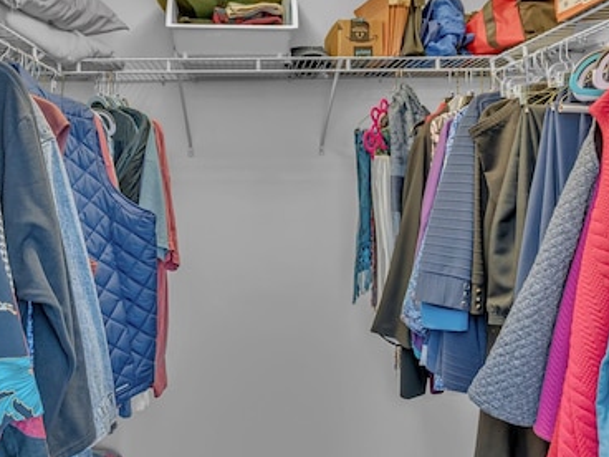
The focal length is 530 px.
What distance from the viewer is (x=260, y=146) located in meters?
2.20

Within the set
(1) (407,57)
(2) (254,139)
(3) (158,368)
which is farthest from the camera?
(2) (254,139)

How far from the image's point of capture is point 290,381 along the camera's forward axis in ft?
7.60

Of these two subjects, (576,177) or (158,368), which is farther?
(158,368)

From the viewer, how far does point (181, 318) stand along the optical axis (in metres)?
2.24

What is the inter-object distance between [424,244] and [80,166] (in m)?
0.83

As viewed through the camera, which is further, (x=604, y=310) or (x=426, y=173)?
(x=426, y=173)

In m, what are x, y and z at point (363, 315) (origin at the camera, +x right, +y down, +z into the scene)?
(0.24, 0.36, 2.32)

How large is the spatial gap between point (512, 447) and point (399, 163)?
92cm

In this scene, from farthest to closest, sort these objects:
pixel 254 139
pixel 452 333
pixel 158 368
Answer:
pixel 254 139
pixel 158 368
pixel 452 333

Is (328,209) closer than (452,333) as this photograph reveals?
No

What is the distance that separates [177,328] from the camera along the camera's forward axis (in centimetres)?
225

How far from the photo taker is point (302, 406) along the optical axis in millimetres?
2323

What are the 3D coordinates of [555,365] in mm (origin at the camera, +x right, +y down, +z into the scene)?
(405, 220, 940)

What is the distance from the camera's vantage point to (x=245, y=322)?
228cm

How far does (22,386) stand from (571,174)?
2.93 feet

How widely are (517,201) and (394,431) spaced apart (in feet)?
4.98

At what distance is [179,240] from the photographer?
2.22 m

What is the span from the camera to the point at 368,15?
1926mm

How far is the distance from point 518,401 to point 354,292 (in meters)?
1.09

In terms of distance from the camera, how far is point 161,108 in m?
2.14

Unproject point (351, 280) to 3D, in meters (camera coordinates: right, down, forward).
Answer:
(0.19, 0.22, 2.30)

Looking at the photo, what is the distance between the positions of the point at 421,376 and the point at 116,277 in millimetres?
921
